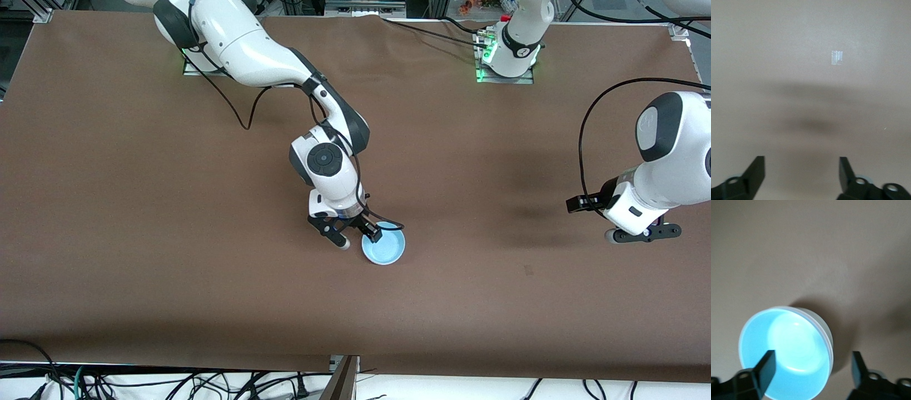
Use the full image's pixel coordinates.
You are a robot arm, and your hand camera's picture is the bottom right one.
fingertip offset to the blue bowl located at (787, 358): Left by 4.3 centimetres, then down by 3.9 centimetres, then forward by 7.5 centimetres
